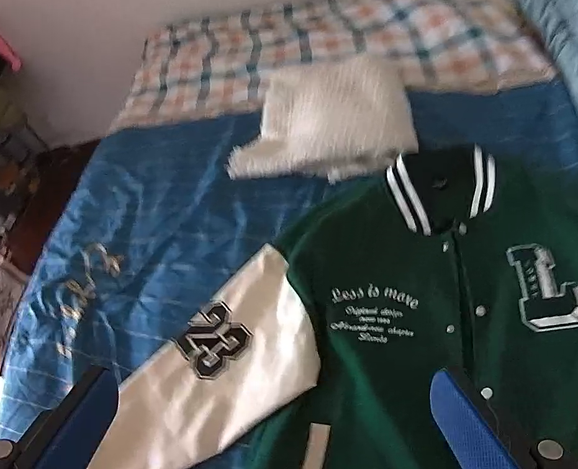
The depth of the green varsity jacket near (x=394, y=394) is 40.3 centimeters.
The distance from the camera to the blue bed cover near (x=158, y=220) is 67.7 centimeters.
In this image, the checked sheet near (x=301, y=34) is behind the folded white knit near (x=332, y=127) by roughly 28.7 centimeters.
The vector from the folded white knit near (x=332, y=127) to the checked sheet near (x=301, y=34) has a length of 45.2 centimeters.
Point (x=104, y=0) is farther from the camera than point (x=273, y=174) by 38.8 centimeters.
